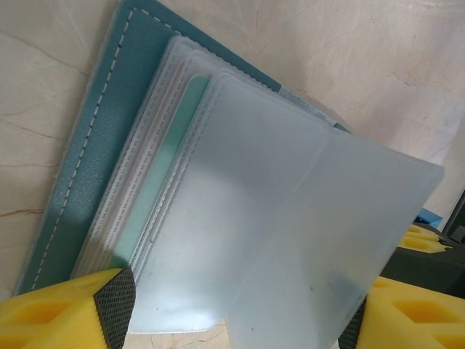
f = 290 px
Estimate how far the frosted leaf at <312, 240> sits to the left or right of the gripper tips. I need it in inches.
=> right 1.1
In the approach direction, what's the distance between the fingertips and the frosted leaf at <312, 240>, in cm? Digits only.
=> 0.8
